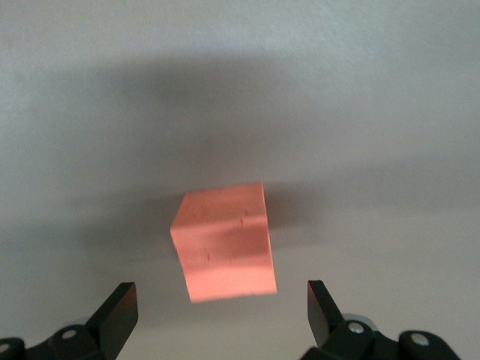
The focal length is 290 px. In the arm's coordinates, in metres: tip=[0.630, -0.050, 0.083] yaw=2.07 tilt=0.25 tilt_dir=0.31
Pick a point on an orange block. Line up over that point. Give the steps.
Orange block: at (226, 243)
Spot straight below the gripper: (227, 253)
Gap right in the picture ≈ -0.001 m
Gap up in the picture ≈ 0.009 m
Picture right, in the arm's axes = (cos(yaw), sin(yaw)) = (cos(2.07), sin(2.07)) = (-0.479, 0.878)
Picture up, in the arm's axes = (-sin(yaw), cos(yaw)) = (-0.878, -0.479)
Move = gap right × picture right + gap up × picture up = -0.001 × (-0.479, 0.878) + 0.009 × (-0.878, -0.479) = (-0.007, -0.005) m
Target = tip + move = (0.630, -0.050) + (-0.007, -0.005) = (0.623, -0.055) m
Length of the move = √((-0.007)² + (-0.005)²) = 0.009 m
Lined up before moving (within 0.02 m)? 0.009 < 0.02, so yes
